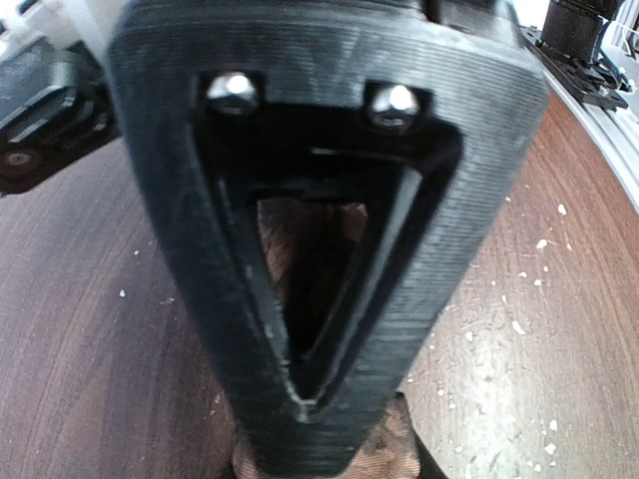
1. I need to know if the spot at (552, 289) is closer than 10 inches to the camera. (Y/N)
Y
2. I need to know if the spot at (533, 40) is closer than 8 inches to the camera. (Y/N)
N
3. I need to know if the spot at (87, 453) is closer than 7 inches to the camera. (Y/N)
Y
